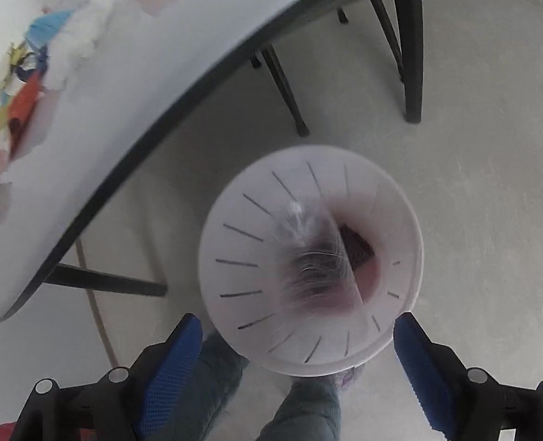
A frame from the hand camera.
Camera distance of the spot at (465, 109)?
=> About 73.3 centimetres from the camera.
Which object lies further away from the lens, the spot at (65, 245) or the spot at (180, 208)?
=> The spot at (180, 208) is deeper.
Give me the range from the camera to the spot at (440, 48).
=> It's roughly 80.8 centimetres from the lens.
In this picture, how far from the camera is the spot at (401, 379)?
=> I'd say 64.1 centimetres.
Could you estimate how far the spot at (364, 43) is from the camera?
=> About 91.0 centimetres.
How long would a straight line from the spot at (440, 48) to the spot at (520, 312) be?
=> I'd say 95.3 centimetres.
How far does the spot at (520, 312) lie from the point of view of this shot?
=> Roughly 55.0 centimetres from the viewpoint.
